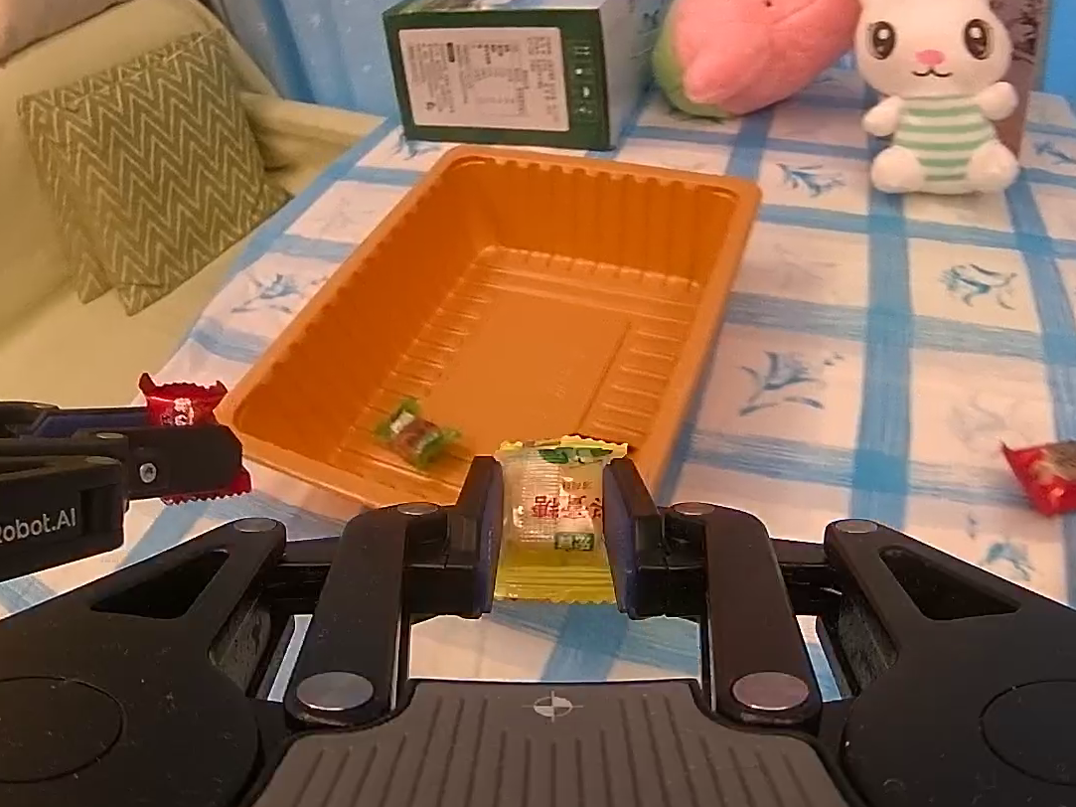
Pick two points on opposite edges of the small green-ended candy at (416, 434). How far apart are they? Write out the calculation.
True size ≈ 3.9 cm
Endpoints: (389, 414), (447, 457)
Apparent size = sqrt((447 - 389)^2 + (457 - 414)^2) = 72 px
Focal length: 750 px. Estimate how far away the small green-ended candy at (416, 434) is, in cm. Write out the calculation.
Depth = focal length * true size / apparent size = 750 * 3.9 / 72 = 40.6 cm
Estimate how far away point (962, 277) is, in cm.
44.3
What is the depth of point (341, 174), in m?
0.651
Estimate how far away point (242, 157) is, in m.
1.238
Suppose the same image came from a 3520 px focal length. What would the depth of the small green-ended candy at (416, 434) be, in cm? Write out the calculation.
Depth = focal length * true size / apparent size = 3520 * 3.9 / 72 = 190.7 cm
